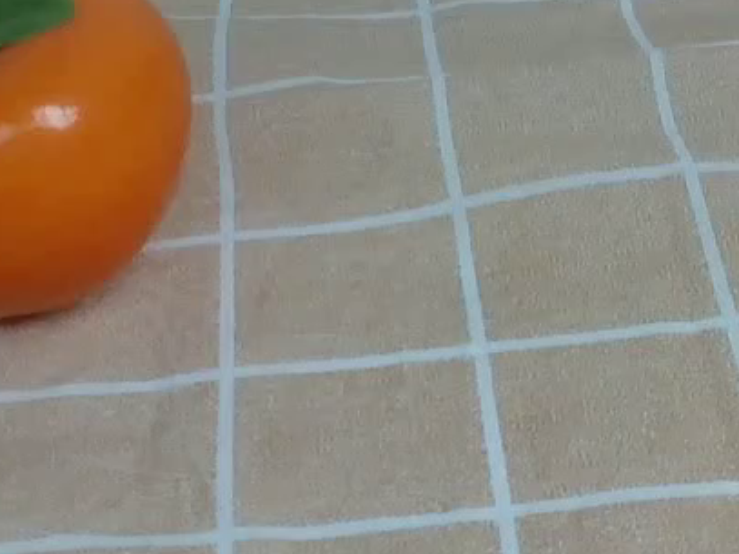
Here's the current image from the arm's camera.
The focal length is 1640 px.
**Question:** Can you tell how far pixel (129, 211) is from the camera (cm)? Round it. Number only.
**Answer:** 31

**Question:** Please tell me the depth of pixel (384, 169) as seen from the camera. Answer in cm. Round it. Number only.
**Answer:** 35

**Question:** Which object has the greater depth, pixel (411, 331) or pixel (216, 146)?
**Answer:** pixel (216, 146)

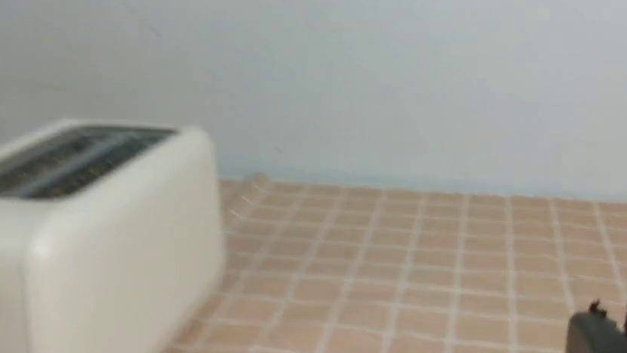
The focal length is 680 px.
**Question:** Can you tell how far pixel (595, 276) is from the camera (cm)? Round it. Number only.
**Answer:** 61

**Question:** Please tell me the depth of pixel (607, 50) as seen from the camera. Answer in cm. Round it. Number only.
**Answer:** 73

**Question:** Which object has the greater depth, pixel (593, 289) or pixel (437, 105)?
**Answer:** pixel (437, 105)

